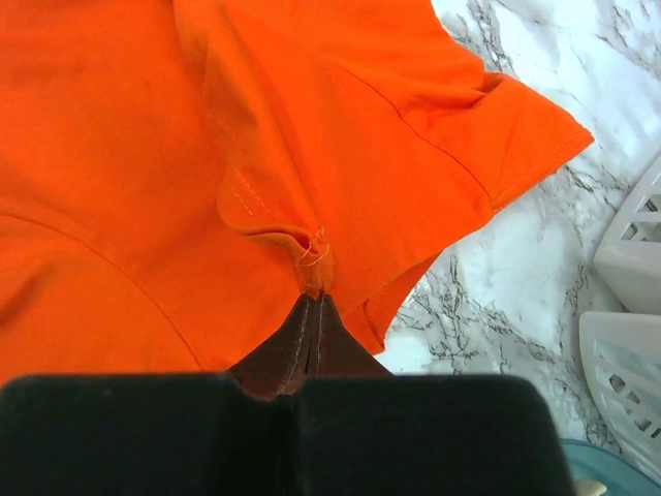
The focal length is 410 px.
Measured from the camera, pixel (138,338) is 27 centimetres away.
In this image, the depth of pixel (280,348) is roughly 9 centimetres.
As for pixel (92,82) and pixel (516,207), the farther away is pixel (516,207).
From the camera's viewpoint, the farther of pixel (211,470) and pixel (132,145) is pixel (132,145).
